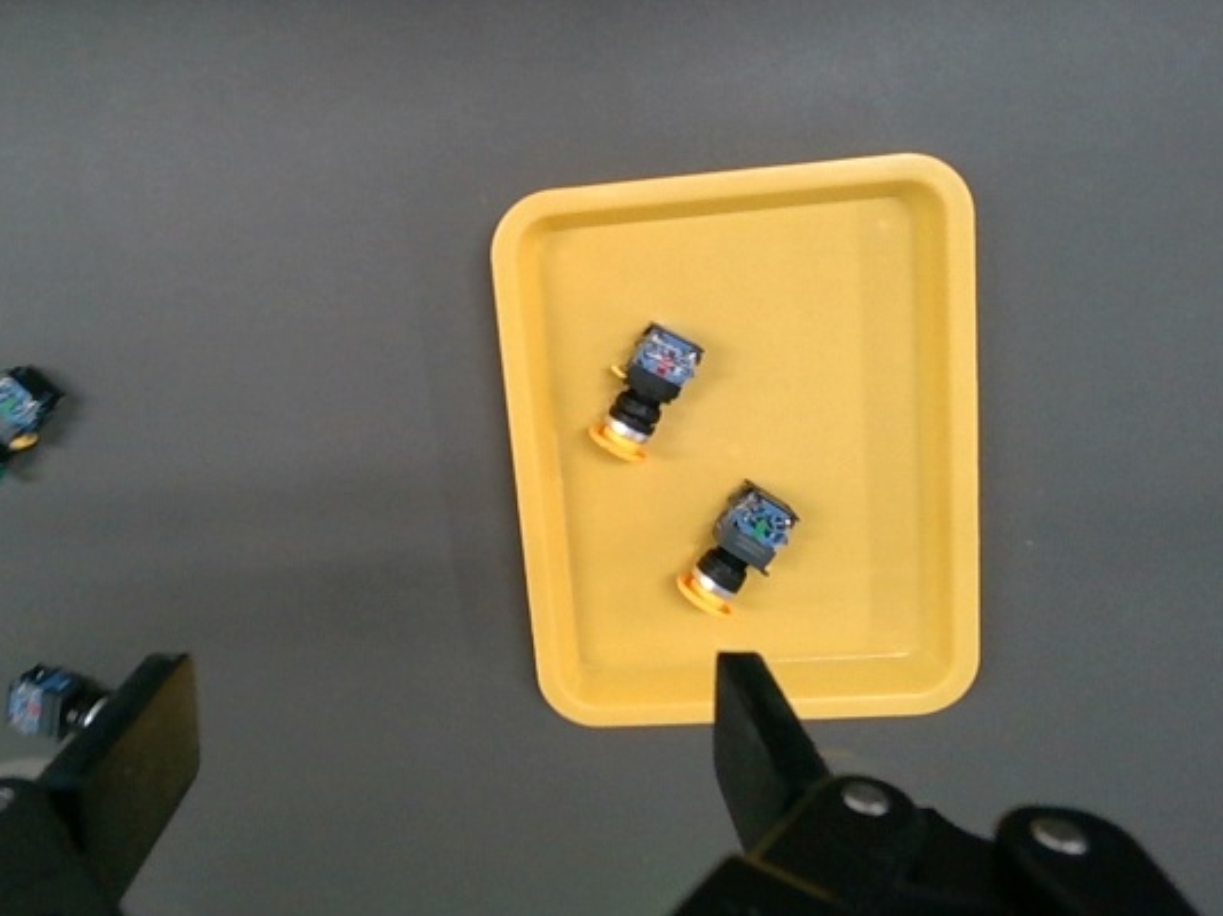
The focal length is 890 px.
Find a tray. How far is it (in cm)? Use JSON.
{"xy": [855, 275], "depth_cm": 51.8}
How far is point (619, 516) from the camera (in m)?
0.560
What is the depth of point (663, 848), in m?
0.601
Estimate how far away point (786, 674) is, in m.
0.557
